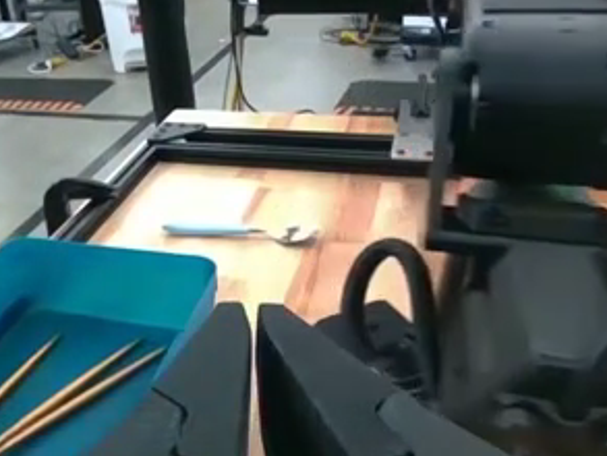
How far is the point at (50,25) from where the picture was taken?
From the lens, the point at (50,25) is about 443.6cm away.

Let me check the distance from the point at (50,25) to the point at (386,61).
The Euclidean distance from the point at (50,25) to the point at (386,61) measures 237.3cm.

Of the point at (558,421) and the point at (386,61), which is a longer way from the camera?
When the point at (558,421) and the point at (386,61) are compared by camera distance, the farther is the point at (386,61).

